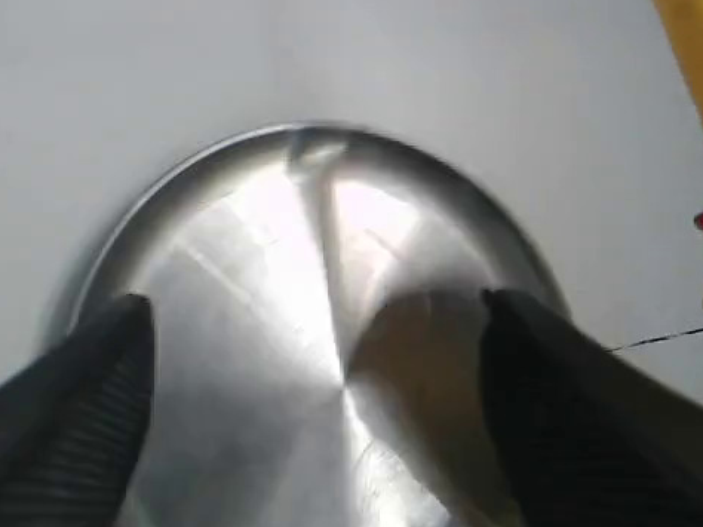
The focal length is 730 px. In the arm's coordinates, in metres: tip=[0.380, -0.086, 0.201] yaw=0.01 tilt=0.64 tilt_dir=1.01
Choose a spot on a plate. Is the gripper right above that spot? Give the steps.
Plate: at (288, 242)
Spot straight below the gripper: (130, 327)
Gap right in the picture ≈ 0.072 m
Gap up in the picture ≈ 0.039 m
Picture right, in the arm's axes = (cos(yaw), sin(yaw)) = (cos(0.01), sin(0.01)) = (1.000, 0.010)
Picture up, in the arm's axes = (-sin(yaw), cos(yaw)) = (-0.010, 1.000)
Move = gap right × picture right + gap up × picture up = 0.072 × (1.000, 0.010) + 0.039 × (-0.010, 1.000) = (0.072, 0.040) m
New position = tip + move = (0.380, -0.086) + (0.072, 0.040) = (0.452, -0.046) m
Distance to move = √(0.072² + 0.040²) = 0.082 m
Lined up (within 0.02 m)? 0.082 ≥ 0.02, so no
